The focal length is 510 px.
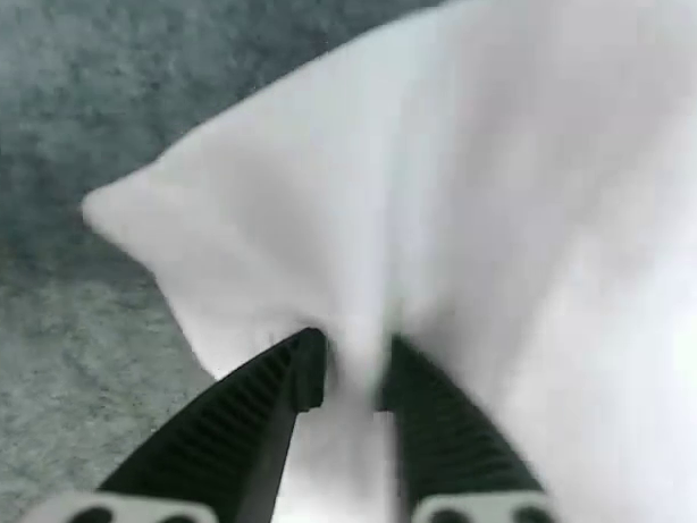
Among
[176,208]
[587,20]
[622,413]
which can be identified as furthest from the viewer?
[622,413]

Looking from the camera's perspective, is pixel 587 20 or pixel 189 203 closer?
pixel 587 20

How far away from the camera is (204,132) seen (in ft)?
0.31

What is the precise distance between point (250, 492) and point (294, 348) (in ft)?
0.13

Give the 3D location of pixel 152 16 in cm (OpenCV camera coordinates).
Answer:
(-3.0, -3.8, 8.0)

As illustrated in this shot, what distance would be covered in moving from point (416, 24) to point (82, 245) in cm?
7.5

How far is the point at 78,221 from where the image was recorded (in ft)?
0.33

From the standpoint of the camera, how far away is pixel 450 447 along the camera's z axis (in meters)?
0.09

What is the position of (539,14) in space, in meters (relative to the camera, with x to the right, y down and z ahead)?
(0.029, -0.038, 0.078)

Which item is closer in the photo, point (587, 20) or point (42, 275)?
point (587, 20)

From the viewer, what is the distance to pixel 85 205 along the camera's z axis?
0.10 meters

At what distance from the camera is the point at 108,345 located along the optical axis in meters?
0.12

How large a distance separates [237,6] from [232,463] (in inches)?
2.89

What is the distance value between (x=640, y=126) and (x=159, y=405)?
0.12 meters

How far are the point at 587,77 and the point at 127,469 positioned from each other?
99mm

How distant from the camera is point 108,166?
0.09 metres

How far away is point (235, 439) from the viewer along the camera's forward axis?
0.09m

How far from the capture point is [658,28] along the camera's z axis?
0.08 meters

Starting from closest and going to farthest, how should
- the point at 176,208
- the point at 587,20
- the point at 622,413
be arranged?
the point at 587,20
the point at 176,208
the point at 622,413

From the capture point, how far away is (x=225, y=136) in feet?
0.31

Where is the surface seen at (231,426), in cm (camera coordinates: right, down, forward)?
(-2.2, 3.0, 9.5)

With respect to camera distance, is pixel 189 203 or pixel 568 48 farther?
pixel 189 203

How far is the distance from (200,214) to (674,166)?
9.0 centimetres
